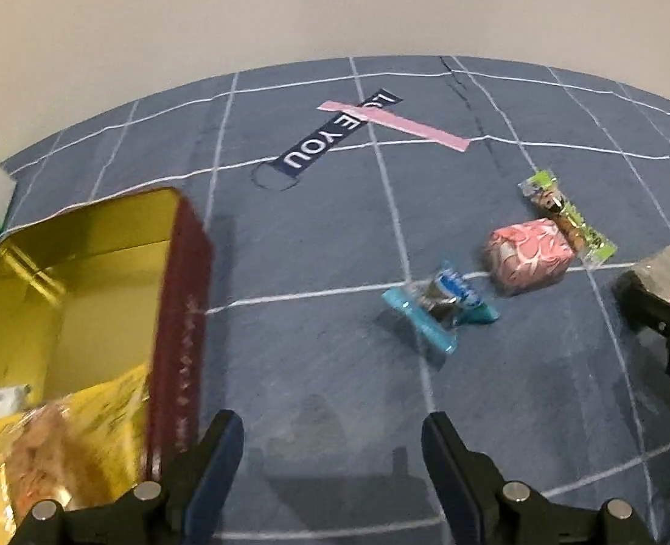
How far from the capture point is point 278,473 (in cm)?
15.6

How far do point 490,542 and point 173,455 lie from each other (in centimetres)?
13.3

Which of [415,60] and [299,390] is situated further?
[415,60]

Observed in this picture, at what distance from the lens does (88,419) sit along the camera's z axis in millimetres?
160

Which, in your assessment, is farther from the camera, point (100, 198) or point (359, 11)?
point (359, 11)

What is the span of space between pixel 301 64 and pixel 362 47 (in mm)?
70

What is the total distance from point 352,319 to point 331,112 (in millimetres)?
198

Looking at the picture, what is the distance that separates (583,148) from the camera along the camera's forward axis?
0.27m

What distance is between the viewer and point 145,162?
0.30m

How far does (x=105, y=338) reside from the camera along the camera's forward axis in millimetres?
201

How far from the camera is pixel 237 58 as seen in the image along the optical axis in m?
0.36

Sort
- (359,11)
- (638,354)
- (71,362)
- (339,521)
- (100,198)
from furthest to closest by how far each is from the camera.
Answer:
(359,11), (100,198), (71,362), (638,354), (339,521)

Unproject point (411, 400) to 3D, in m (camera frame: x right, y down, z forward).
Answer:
(0.037, 0.062, 0.171)

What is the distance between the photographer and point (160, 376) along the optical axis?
141 mm

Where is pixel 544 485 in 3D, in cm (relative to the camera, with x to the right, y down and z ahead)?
(10.4, 10.0, 13.9)

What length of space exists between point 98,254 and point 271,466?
0.20 m

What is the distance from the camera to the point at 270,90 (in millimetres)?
339

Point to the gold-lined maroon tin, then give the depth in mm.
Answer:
(183, 311), 174 mm
